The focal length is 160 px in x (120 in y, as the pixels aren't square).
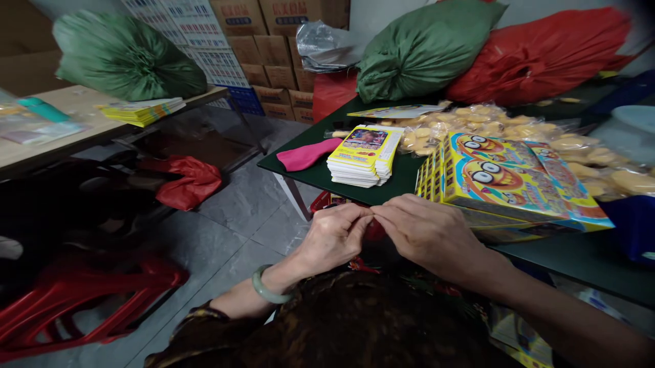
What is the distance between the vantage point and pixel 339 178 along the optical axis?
14.96 inches

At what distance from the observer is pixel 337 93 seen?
3.875 feet

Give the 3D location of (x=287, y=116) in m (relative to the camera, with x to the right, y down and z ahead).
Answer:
(-0.488, -1.105, 2.035)

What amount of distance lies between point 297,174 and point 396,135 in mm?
292

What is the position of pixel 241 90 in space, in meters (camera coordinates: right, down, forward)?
(-0.960, -1.386, 1.834)

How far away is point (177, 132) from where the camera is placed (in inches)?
42.60

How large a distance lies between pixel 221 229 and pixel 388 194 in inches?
48.69

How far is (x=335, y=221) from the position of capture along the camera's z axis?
15.7 cm

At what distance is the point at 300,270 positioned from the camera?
0.17 metres

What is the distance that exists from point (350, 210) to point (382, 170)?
204 mm

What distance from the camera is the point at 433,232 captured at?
0.12m

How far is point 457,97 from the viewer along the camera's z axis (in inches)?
27.83

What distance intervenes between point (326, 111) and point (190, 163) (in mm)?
1167

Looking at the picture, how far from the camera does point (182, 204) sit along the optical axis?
118.6 cm

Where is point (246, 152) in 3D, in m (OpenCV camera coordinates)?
(-0.779, -0.382, 1.586)

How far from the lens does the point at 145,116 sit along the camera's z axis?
2.292 ft

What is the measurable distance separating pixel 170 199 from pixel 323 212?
154.5cm

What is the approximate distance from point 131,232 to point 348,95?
191.5 centimetres
